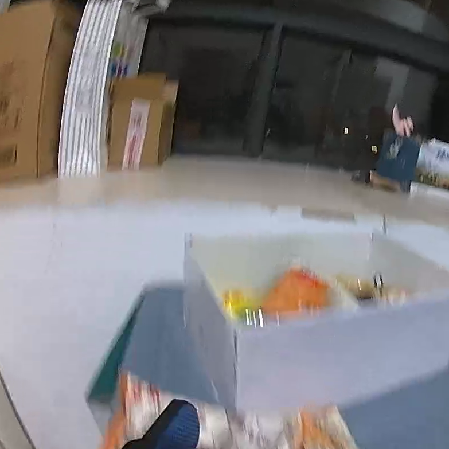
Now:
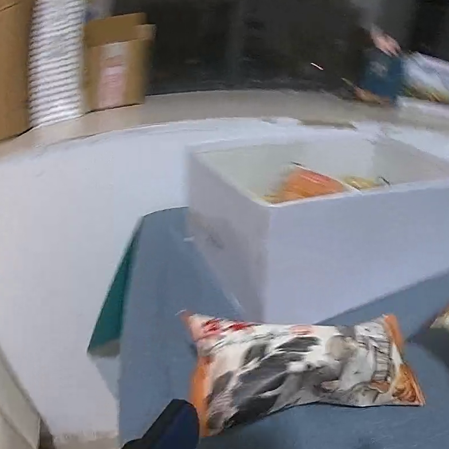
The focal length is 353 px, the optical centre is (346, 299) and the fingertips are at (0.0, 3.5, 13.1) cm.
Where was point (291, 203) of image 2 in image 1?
[262, 324]
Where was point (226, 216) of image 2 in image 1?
[207, 320]
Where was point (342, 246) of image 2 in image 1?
[313, 363]
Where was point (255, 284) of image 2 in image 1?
[229, 390]
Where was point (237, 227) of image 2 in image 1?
[215, 335]
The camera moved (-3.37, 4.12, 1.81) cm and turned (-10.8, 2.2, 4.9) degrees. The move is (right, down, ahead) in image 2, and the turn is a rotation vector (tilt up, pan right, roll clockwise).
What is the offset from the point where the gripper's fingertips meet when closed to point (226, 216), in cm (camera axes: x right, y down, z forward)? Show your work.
In image 1: (207, 320)
Lens distortion: too large to triangulate
Estimated depth ≈ 26.9 cm
Right of the camera ≈ -9.7 cm
Down from the camera ≈ -6.7 cm
From the fingertips = (right, down, depth) - fingertips = (-9.7, -6.7, 26.9) - (0.0, 3.5, 13.1) = (-9.7, -10.2, 13.8) cm
Between the fingers? no
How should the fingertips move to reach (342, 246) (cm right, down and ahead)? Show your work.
In image 1: (313, 363)
Lens distortion: small
Without the rotation = (313, 363) rotated by (10.8, -2.2, -4.9) degrees = (303, 299)
Shift in y = 299 - 246 = 53 px
Pixels from centre = 299 - 299 = 0 px
Depth = (focal length × move down - pixels from centre × move ahead) / shift = (353 × 4.12 - 0 × 1.81) / 53 = (1454.36 - 0) / 53 = 1454.36 / 53 = 27.4 cm
Right of the camera = (x - centre x) × depth / focal length = (342 - 346) × 27.4 / 353 = -0.3 cm
Down from the camera = (y - centre y) × depth / focal length = (246 - 299) × 27.4 / 353 = -4.1 cm
From the fingertips = (right, down, depth) - fingertips = (-0.3, -4.1, 27.4) - (0.0, 3.5, 13.1) = (-0.3, -7.6, 14.3) cm
Between the fingers? no
